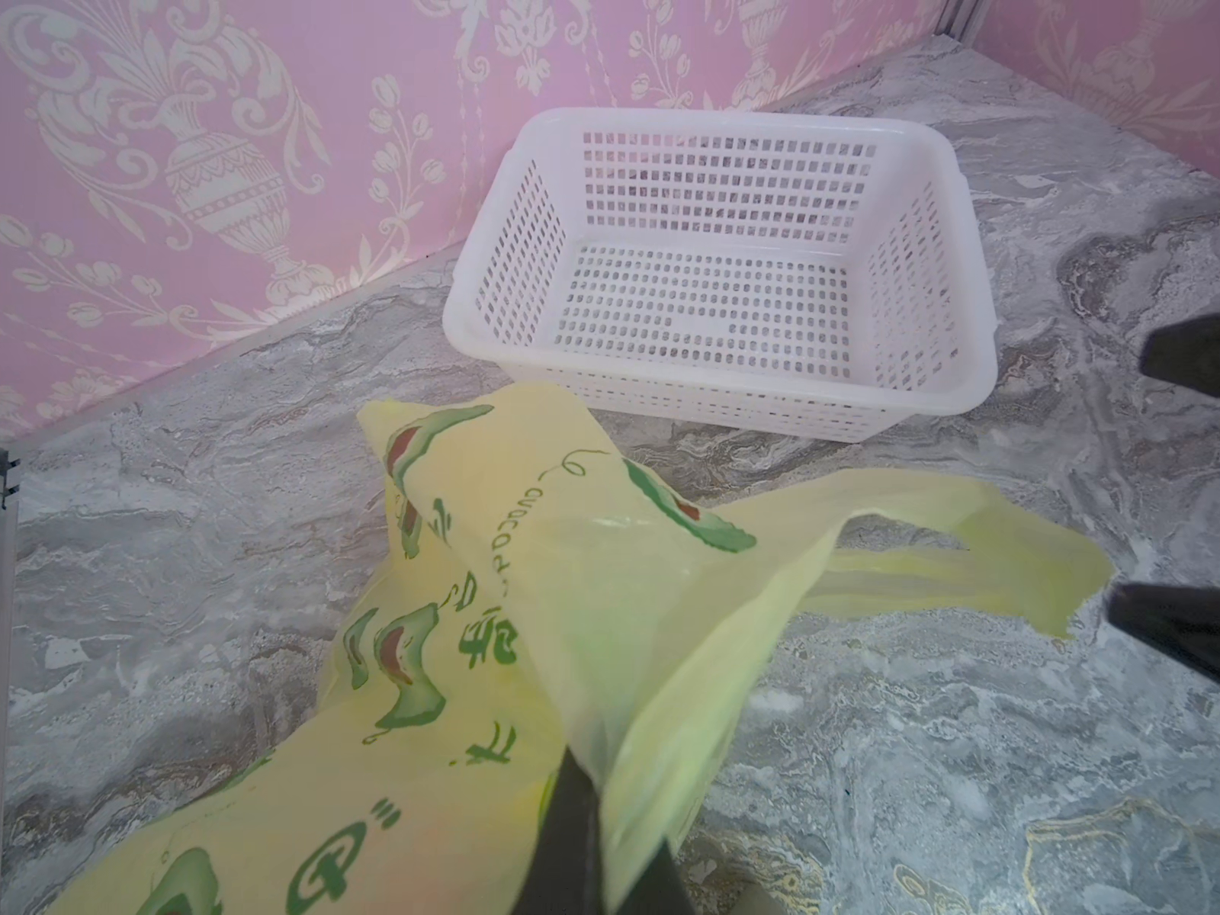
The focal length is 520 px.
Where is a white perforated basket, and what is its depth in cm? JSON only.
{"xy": [708, 264], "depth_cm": 49.3}
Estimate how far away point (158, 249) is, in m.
0.436
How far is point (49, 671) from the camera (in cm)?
36.5
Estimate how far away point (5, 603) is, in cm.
39.3
